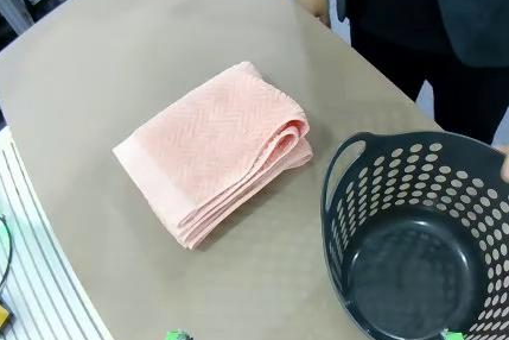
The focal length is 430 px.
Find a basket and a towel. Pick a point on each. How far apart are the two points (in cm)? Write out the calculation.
Basket: at (436, 244), depth: about 59.0 cm
Towel: at (214, 148), depth: about 59.7 cm
Gap across the image: about 34.3 cm
Depth gap = 59.7 - 59.0 = 0.7 cm
Distance = sqrt(gap across the image^2 + depth gap^2) = sqrt(34.3^2 + 0.7^2) = 34.3 cm
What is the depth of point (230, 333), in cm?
57.0
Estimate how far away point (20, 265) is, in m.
0.77
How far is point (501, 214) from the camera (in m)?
0.48
